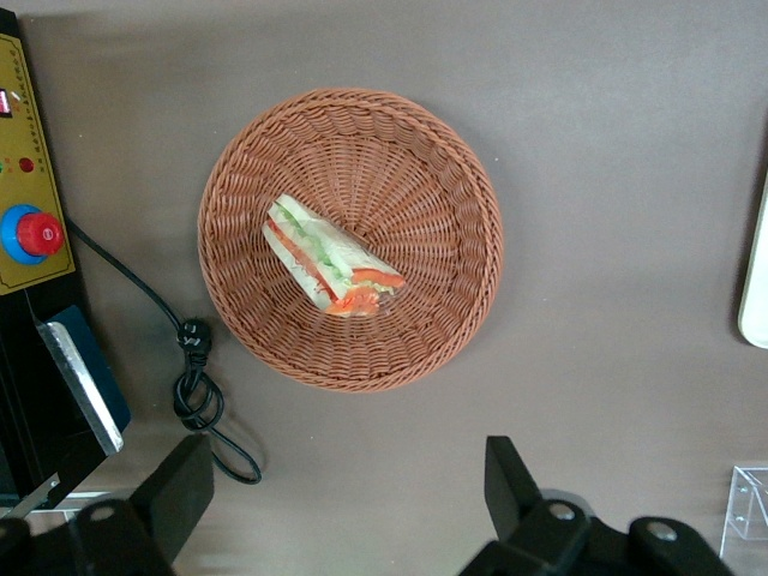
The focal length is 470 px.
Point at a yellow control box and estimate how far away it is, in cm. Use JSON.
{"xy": [25, 179], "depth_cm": 44.0}
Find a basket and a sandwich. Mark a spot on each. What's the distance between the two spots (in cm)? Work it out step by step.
Basket: at (462, 300), depth ≈ 46.3 cm
Sandwich: at (325, 258), depth ≈ 39.5 cm
Gap in the image plane ≈ 13.2 cm
Depth gap = 46.3 - 39.5 = 6.8 cm
Straight-line distance = √(gap in the image plane² + depth gap²) = √(13.2² + 6.8²) = 14.8 cm
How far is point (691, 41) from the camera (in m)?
0.414
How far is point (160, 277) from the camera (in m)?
0.522
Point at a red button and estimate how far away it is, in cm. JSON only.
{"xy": [37, 234], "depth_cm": 43.2}
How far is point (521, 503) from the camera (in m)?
0.112
